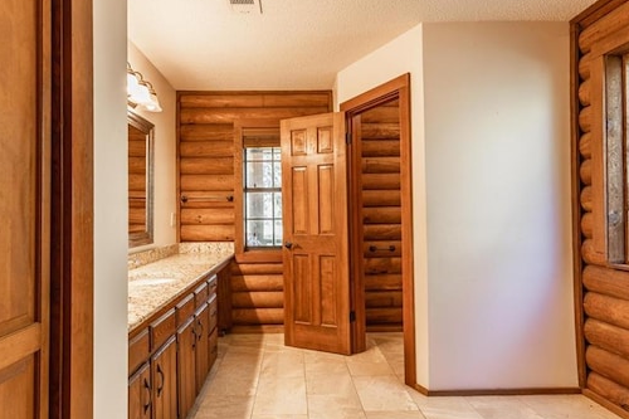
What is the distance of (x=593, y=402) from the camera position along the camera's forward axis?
2.62 metres

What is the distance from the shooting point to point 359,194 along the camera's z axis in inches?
141

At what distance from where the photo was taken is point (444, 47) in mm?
2762

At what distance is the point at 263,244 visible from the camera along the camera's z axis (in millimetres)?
4268

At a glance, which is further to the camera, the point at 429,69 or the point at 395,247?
the point at 395,247

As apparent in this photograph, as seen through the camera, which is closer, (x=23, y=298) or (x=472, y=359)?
(x=23, y=298)

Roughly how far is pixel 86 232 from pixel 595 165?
285 cm

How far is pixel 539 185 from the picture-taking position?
276 cm

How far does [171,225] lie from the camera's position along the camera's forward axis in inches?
157

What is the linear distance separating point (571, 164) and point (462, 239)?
0.91m

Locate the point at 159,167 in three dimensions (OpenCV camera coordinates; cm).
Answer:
(-148, -39, 363)

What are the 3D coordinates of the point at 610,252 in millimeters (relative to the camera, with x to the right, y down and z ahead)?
(1816, 264, 2484)

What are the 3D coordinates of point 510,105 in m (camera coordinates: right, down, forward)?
(1.35, -0.72, 2.76)

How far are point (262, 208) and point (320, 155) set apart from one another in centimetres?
104

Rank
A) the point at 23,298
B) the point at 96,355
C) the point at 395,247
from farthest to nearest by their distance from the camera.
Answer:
the point at 395,247 → the point at 96,355 → the point at 23,298

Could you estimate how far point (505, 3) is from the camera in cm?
254

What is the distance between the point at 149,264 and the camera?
319 centimetres

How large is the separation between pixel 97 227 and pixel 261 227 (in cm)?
326

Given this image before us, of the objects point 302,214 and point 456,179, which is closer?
point 456,179

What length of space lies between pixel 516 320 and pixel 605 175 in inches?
42.6

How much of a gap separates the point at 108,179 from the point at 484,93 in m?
2.53

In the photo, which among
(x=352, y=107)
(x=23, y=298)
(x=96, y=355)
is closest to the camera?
(x=23, y=298)

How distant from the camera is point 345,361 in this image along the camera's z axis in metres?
3.31
